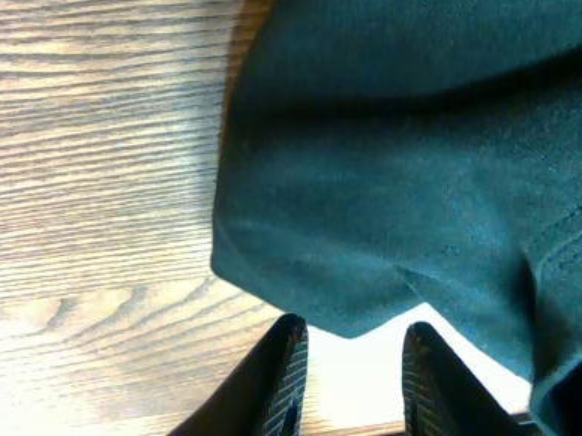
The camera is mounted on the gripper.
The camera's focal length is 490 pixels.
**what sideways move puts the gripper in line with the cloth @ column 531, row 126? I need it in cm. Count right as positive.**
4.8

**How far does the hand have to reach forward to get level with the cloth? I need it in cm.**
5.5

**How much up-down offset separates the cloth from the TCP's approach line in the tool frame? I need it in cm. Use signs: + is up.**
2.3

